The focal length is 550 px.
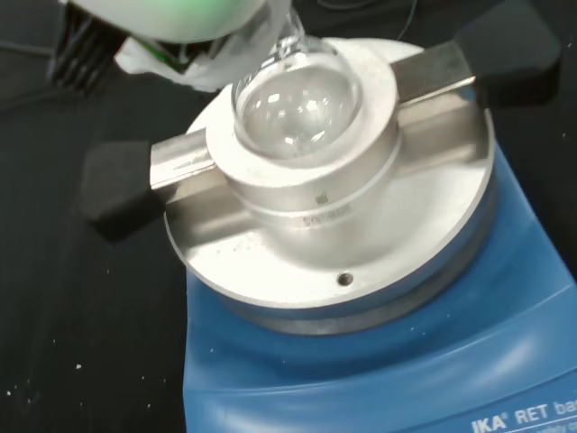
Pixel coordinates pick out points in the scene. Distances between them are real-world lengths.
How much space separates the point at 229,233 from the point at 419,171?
8.1cm

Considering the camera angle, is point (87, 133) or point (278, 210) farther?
point (87, 133)

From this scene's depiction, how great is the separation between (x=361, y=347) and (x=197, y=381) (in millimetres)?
69

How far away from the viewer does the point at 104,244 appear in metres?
0.373

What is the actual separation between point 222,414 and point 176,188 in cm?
9.2

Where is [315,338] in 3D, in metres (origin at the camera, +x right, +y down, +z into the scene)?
(0.010, 0.050, 0.225)

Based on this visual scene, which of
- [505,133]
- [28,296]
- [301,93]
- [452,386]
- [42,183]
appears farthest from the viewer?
[42,183]

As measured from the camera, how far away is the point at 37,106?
1.596ft

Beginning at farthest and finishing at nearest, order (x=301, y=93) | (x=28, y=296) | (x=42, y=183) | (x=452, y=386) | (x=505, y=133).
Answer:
(x=42, y=183) → (x=28, y=296) → (x=505, y=133) → (x=301, y=93) → (x=452, y=386)

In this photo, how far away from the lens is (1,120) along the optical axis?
1.610 feet

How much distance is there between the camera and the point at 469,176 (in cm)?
20.9

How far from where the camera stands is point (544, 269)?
213 millimetres

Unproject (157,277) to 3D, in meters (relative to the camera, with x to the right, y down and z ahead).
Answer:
(-0.084, 0.038, 0.345)

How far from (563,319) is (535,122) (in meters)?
0.166

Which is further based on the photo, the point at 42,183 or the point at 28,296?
the point at 42,183

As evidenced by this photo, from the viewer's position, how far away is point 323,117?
21.3cm

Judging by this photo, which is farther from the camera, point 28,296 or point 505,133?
point 28,296

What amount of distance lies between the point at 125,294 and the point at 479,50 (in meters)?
0.247

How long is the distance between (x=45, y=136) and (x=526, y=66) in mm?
389

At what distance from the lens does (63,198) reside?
41.1 cm

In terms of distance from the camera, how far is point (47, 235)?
39.4 cm

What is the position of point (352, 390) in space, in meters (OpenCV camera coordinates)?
(0.023, 0.064, 0.205)

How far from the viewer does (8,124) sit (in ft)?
1.588
